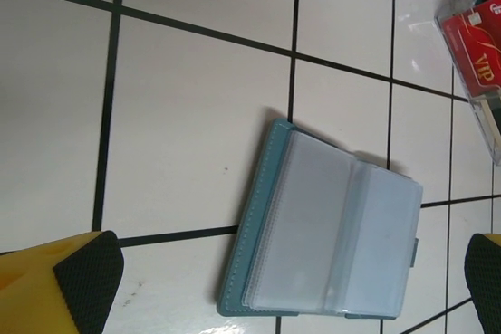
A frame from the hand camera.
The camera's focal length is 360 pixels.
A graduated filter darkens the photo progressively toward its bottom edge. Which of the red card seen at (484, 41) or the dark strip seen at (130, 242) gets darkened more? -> The dark strip.
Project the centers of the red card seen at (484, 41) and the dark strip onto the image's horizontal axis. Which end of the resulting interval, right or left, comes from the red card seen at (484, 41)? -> Right.
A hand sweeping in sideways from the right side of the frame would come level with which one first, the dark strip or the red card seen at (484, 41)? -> The red card.
